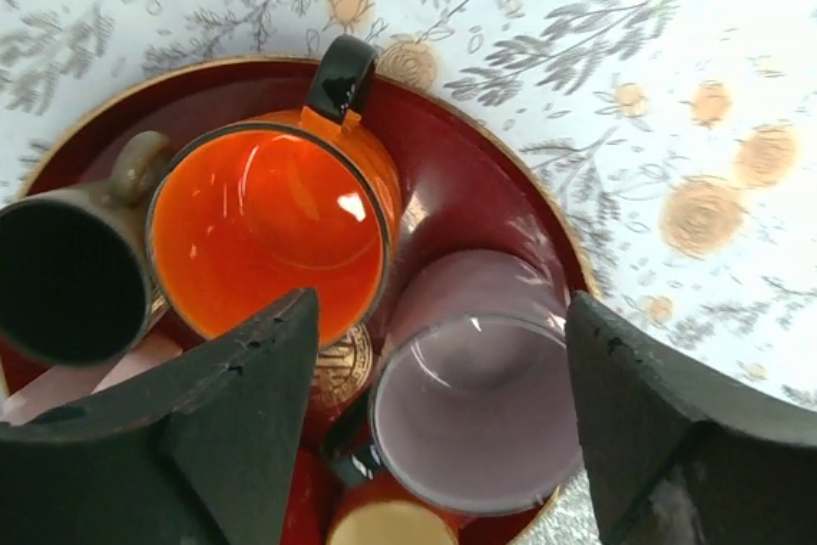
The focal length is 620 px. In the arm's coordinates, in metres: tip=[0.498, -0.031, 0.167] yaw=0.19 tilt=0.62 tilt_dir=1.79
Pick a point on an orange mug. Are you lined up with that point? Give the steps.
Orange mug: pixel (267, 227)
Going straight down, the gripper lands at: (449, 184)
Error right in the picture ≈ -0.087 m
Error up in the picture ≈ -0.019 m
Picture right, in the arm's axes = (cos(yaw), sin(yaw)) = (cos(0.19), sin(0.19)) = (0.982, 0.189)
Picture up, in the arm's axes = (-sin(yaw), cos(yaw)) = (-0.189, 0.982)
Move = error right · picture right + error up · picture up = -0.087 · (0.982, 0.189) + (-0.019) · (-0.189, 0.982) = (-0.082, -0.035) m
Goal = tip + move = (0.498, -0.031) + (-0.082, -0.035) = (0.416, -0.066) m
Distance to move = √((-0.082)² + (-0.035)²) = 0.089 m
Lined up (within 0.02 m)? 0.089 ≥ 0.02, so no
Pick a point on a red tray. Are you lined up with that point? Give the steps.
Red tray: pixel (467, 184)
Going straight down, the gripper lands at: (449, 184)
Error right in the picture ≈ 0.009 m
Error up in the picture ≈ 0.000 m
Picture right, in the arm's axes = (cos(yaw), sin(yaw)) = (cos(0.19), sin(0.19)) = (0.982, 0.189)
Picture up, in the arm's axes = (-sin(yaw), cos(yaw)) = (-0.189, 0.982)
Move = error right · picture right + error up · picture up = 0.009 · (0.982, 0.189) + 0.000 · (-0.189, 0.982) = (0.009, 0.002) m
Goal = tip + move = (0.498, -0.031) + (0.009, 0.002) = (0.507, -0.029) m
Distance to move = √(0.009² + 0.002²) = 0.009 m
Lined up (within 0.02 m)? 0.009 < 0.02, so yes
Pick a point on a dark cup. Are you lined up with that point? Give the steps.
Dark cup: pixel (60, 283)
Going straight down, the gripper lands at: (449, 184)
Error right in the picture ≈ -0.147 m
Error up in the picture ≈ -0.025 m
Picture right, in the arm's axes = (cos(yaw), sin(yaw)) = (cos(0.19), sin(0.19)) = (0.982, 0.189)
Picture up, in the arm's axes = (-sin(yaw), cos(yaw)) = (-0.189, 0.982)
Move = error right · picture right + error up · picture up = -0.147 · (0.982, 0.189) + (-0.025) · (-0.189, 0.982) = (-0.140, -0.052) m
Goal = tip + move = (0.498, -0.031) + (-0.140, -0.052) = (0.358, -0.083) m
Distance to move = √((-0.140)² + (-0.052)²) = 0.149 m
Lined up (within 0.02 m)? 0.149 ≥ 0.02, so no
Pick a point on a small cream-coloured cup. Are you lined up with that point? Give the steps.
Small cream-coloured cup: pixel (389, 537)
Going straight down, the gripper lands at: (449, 184)
Error right in the picture ≈ -0.027 m
Error up in the picture ≈ -0.160 m
Picture right, in the arm's axes = (cos(yaw), sin(yaw)) = (cos(0.19), sin(0.19)) = (0.982, 0.189)
Picture up, in the arm's axes = (-sin(yaw), cos(yaw)) = (-0.189, 0.982)
Move = error right · picture right + error up · picture up = -0.027 · (0.982, 0.189) + (-0.160) · (-0.189, 0.982) = (0.004, -0.162) m
Goal = tip + move = (0.498, -0.031) + (0.004, -0.162) = (0.502, -0.193) m
Distance to move = √(0.004² + (-0.162)²) = 0.162 m
Lined up (within 0.02 m)? 0.162 ≥ 0.02, so no
